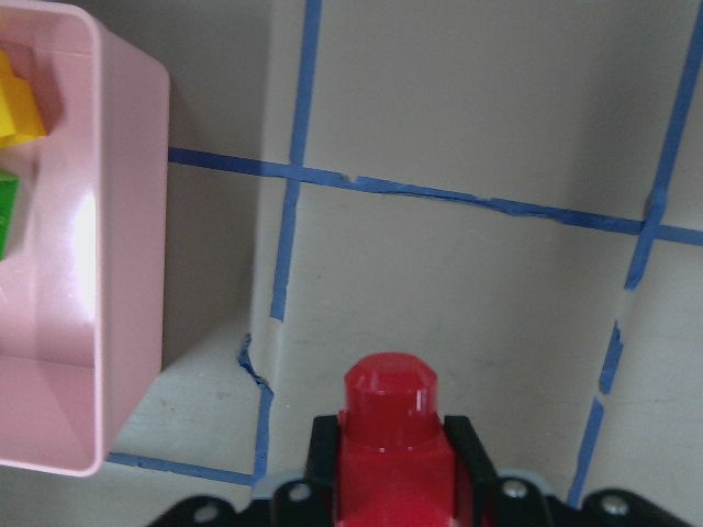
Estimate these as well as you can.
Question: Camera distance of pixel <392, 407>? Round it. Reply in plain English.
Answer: Roughly 0.14 meters.

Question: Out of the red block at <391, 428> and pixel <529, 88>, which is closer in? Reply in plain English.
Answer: The red block at <391, 428>.

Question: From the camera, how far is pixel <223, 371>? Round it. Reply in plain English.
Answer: It's 0.37 meters away.

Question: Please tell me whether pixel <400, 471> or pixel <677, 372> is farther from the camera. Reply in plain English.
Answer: It's pixel <677, 372>.

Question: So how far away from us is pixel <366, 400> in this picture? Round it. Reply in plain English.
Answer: Pixel <366, 400> sits about 0.14 meters away.

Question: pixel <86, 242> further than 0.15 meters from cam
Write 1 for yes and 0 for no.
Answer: 1

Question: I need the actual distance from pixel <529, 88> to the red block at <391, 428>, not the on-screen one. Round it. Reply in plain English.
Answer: It's about 0.25 meters.

